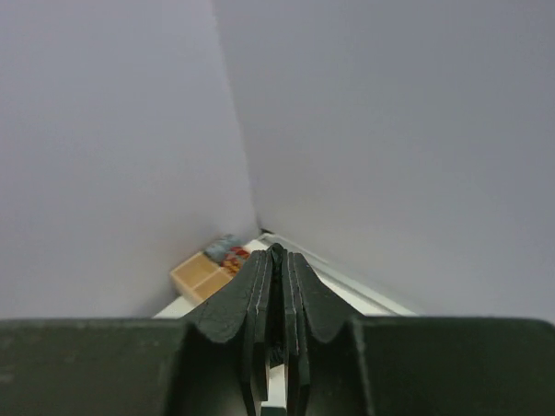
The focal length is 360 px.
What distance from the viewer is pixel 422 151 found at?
51.8cm

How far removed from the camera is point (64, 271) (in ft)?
2.071

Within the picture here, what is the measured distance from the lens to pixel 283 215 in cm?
87.6

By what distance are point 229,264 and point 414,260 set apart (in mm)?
372

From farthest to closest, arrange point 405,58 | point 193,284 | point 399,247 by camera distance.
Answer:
point 193,284, point 399,247, point 405,58

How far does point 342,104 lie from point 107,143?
39.6cm

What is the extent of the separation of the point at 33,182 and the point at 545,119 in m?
0.684

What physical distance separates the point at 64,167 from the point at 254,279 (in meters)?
0.579

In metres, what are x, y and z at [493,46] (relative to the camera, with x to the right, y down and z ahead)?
(0.236, -0.176, 0.390)

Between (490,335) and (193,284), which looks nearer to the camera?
(490,335)

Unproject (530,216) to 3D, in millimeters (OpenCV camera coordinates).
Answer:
(323, 11, 457)

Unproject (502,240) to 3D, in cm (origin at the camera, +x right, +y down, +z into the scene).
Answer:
(31.4, 4.6, 50.0)

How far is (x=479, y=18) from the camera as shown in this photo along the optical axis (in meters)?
0.387

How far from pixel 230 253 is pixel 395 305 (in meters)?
0.362

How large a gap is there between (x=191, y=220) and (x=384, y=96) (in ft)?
1.609

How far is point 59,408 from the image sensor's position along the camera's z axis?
2.8cm

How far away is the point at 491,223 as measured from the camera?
0.499 meters

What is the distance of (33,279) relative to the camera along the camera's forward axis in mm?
596

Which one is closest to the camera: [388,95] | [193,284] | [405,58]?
[405,58]

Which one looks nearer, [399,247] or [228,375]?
[228,375]

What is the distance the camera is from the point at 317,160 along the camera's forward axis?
0.685 metres

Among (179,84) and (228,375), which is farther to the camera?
(179,84)

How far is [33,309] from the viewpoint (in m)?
0.613
